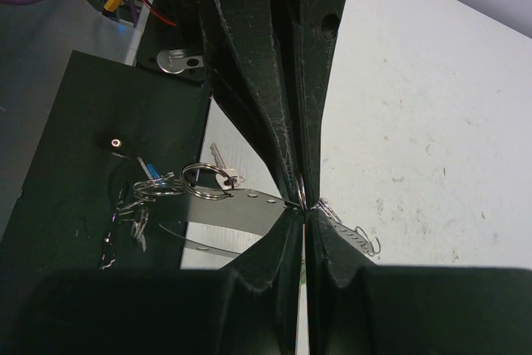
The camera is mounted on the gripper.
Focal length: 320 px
Compared with the jaws, the blue-headed key at (152,171) is off to the left.
Centering the tool tip on the silver key at (221,164) calls for a sideways translation of 9 cm left.
From the end effector fingertips to the black base plate at (72,148) it is 25 cm.
The forward distance from the fingertips along the approach axis to the silver key at (221,164) is 15 cm.
